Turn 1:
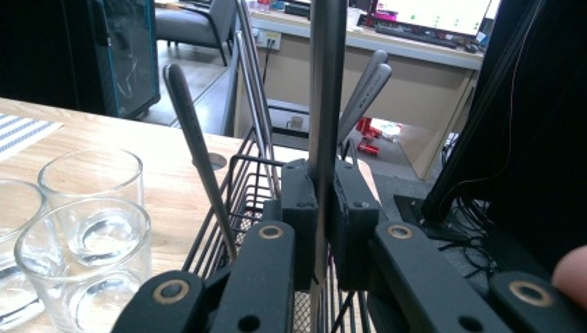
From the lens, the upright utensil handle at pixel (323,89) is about three inches away.
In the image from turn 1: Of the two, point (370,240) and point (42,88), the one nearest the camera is point (370,240).
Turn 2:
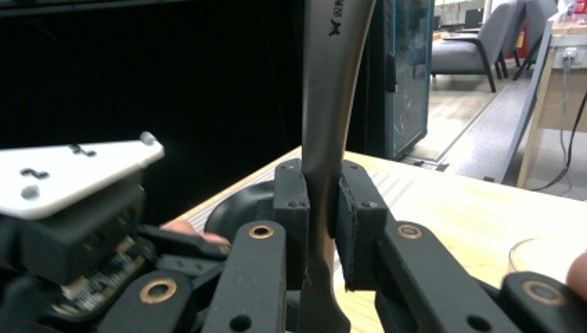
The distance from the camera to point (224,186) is fifty-seven inches.
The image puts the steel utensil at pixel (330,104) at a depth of three inches.
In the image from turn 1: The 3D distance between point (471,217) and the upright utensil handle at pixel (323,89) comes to sixty-three inches.
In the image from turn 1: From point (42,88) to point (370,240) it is sixty-six inches.
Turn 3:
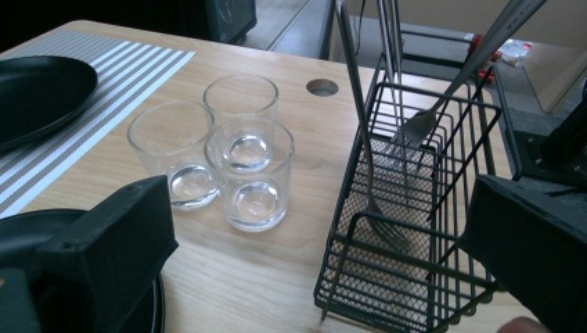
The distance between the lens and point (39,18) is forty-six inches.
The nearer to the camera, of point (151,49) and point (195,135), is point (195,135).
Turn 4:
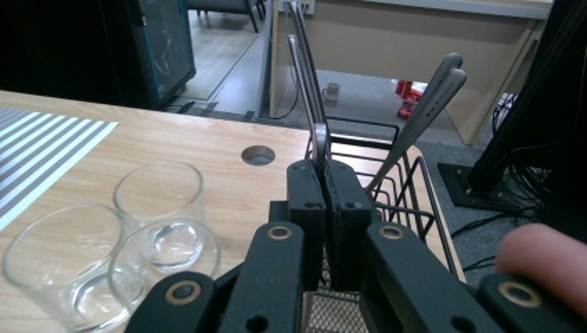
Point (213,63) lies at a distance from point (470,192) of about eighty inches.
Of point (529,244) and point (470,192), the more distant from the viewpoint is point (470,192).
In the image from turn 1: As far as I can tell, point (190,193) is fifteen inches from the camera.
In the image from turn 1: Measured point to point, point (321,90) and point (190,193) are thirteen inches apart.
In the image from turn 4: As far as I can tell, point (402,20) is fifty-five inches from the camera.
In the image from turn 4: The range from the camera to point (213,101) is seventy-six inches.
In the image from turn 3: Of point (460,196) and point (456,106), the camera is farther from point (456,106).
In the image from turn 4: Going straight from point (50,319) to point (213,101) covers seventy inches.
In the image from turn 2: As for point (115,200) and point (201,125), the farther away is point (201,125).
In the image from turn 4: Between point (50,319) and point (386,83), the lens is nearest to point (50,319).
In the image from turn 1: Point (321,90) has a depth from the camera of three inches.
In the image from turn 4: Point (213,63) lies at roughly ninety-six inches from the camera.
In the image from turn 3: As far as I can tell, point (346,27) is six inches from the camera.
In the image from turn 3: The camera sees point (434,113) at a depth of eleven inches.
